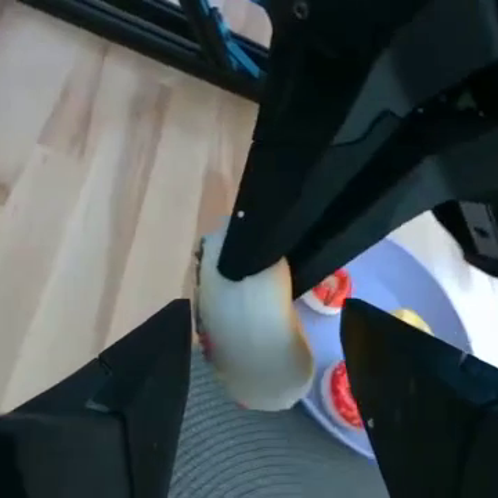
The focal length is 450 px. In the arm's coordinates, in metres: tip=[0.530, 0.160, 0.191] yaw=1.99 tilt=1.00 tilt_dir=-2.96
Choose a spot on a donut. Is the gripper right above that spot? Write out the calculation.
Donut: pixel (255, 345)
Going straight down, the gripper lands at: (277, 325)
Offset right in the image ≈ -0.006 m
Offset up in the image ≈ -0.006 m
Image right, in the arm's axes = (cos(yaw), sin(yaw)) = (cos(1.99), sin(1.99)) = (-0.407, 0.913)
Image up, in the arm's axes = (-sin(yaw), cos(yaw)) = (-0.913, -0.407)
Move = offset right × image right + offset up × image up = -0.006 × (-0.407, 0.913) + (-0.006) × (-0.913, -0.407) = (0.008, -0.003) m
Goal = tip + move = (0.530, 0.160) + (0.008, -0.003) = (0.538, 0.157) m
Length of the move = √(0.008² + (-0.003)²) = 0.009 m
Lined up (within 0.02 m)? 0.009 < 0.02, so yes
